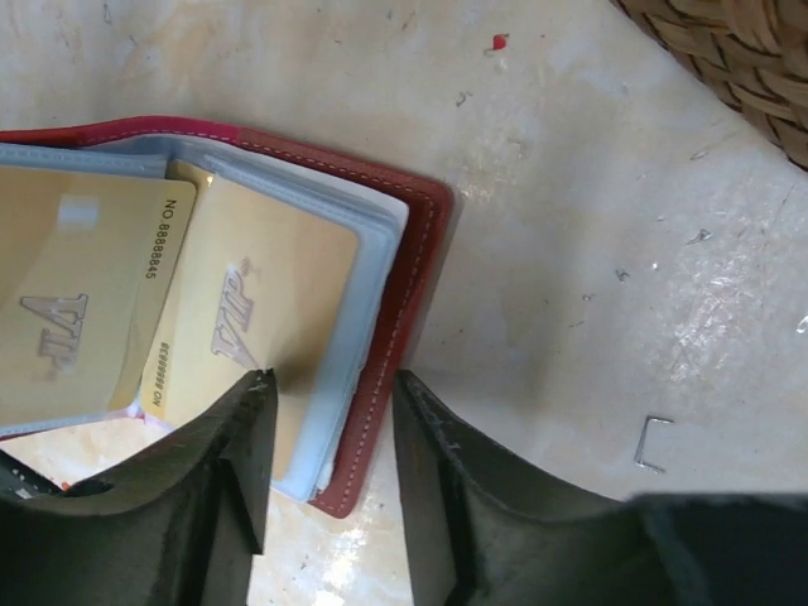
Input: After spinning the image half a turn, is the tan card at (56, 245) on the left-hand side?
Output: no
Input: Quick one, camera's view: which side of the tan card at (56, 245) is closer to the gripper, left or right?
Output: right
